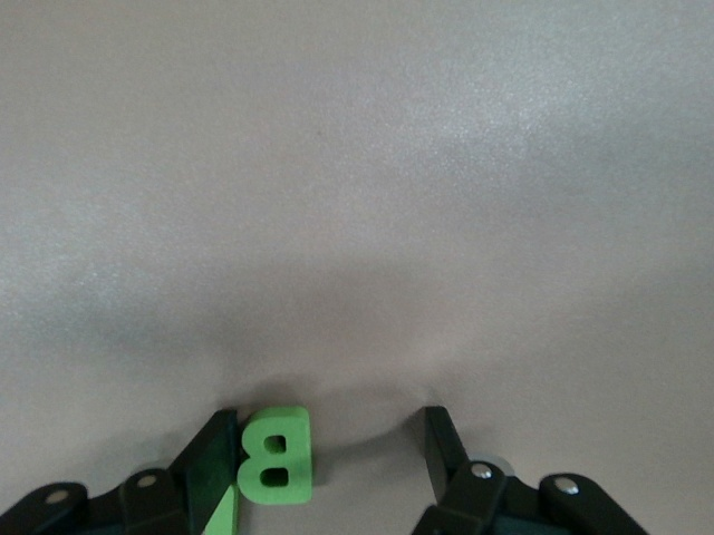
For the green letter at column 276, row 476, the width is 0.8 inches.
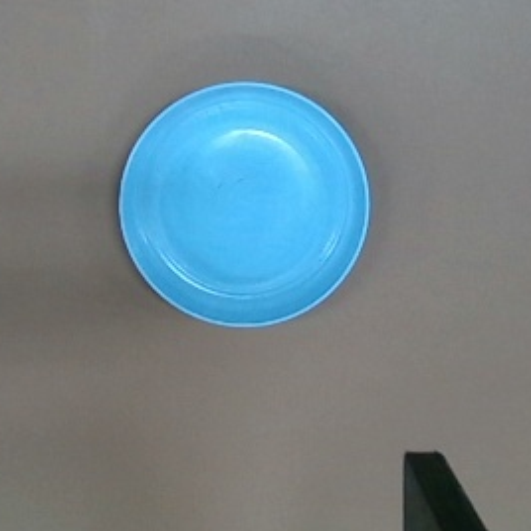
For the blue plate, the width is 7.8 inches.
